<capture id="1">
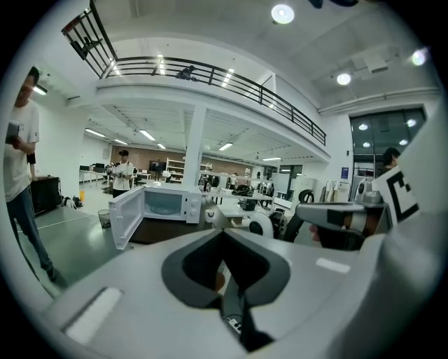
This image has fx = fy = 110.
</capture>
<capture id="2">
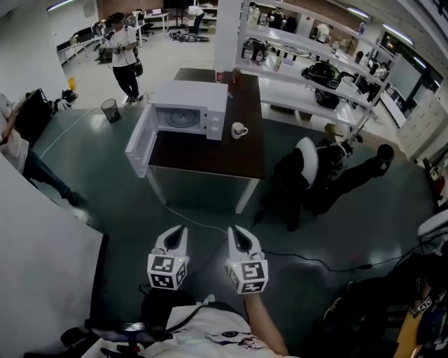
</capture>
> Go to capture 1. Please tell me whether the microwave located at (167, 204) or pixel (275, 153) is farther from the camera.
Pixel (275, 153)
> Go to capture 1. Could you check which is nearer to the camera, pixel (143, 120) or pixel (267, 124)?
Pixel (267, 124)
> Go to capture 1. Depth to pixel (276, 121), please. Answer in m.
2.14 m
